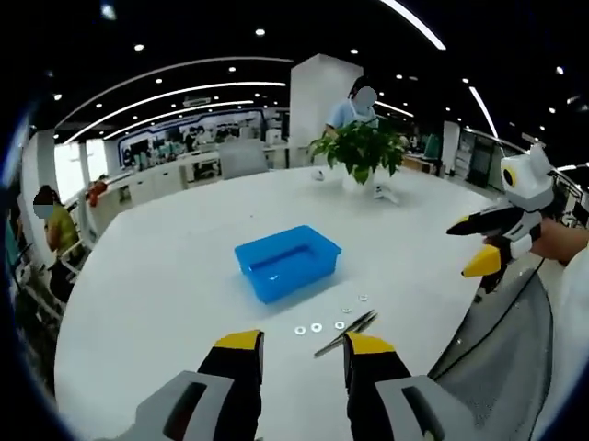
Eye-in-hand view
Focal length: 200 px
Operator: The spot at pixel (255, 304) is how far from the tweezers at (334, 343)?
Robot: 14.4 cm
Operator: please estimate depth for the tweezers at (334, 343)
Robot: Estimated at 24.7 cm.
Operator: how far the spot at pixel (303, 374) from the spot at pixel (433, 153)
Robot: Looks like 196.9 cm.
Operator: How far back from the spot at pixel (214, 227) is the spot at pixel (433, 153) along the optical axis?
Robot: That's about 89.3 cm.
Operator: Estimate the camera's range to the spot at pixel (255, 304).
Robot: I'd say 30.7 cm.
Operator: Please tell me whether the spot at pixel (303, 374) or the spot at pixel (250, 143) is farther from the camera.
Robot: The spot at pixel (250, 143) is more distant.
